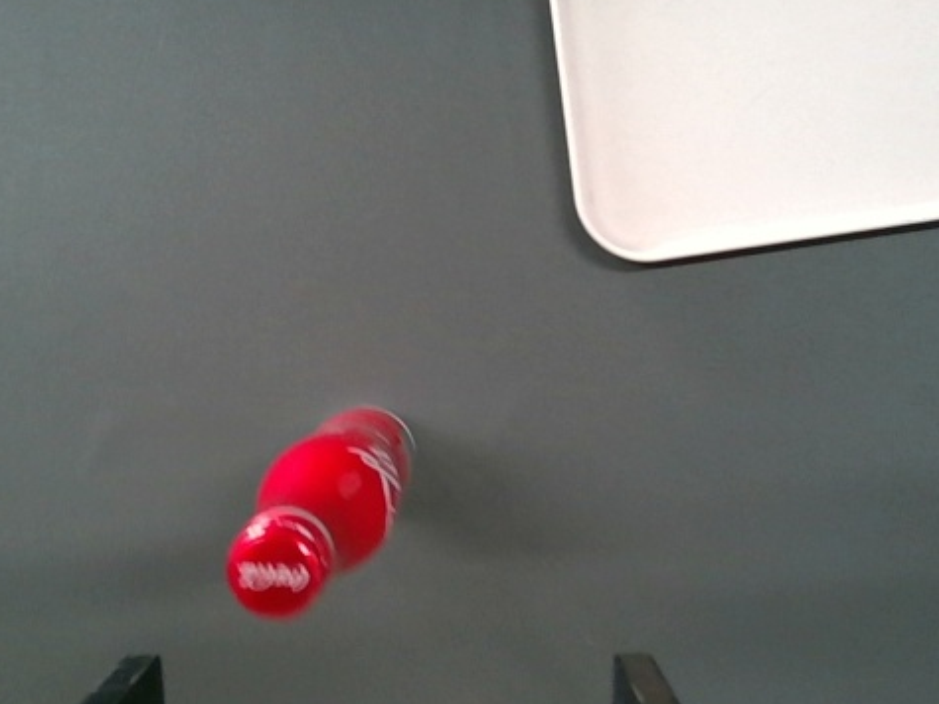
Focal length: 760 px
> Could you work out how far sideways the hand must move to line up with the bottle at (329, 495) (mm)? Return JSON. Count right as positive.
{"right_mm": -26}
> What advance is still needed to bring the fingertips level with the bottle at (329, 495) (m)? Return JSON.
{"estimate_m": 0.116}
